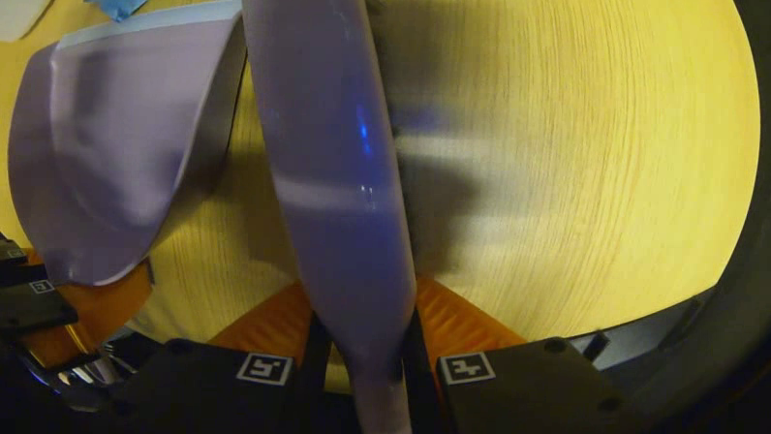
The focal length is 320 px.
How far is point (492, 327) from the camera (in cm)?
8.4
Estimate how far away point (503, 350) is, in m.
0.069
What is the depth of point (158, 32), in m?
0.132
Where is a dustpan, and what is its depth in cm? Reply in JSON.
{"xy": [114, 128], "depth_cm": 15.0}
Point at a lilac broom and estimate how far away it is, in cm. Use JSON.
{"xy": [332, 138], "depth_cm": 7.9}
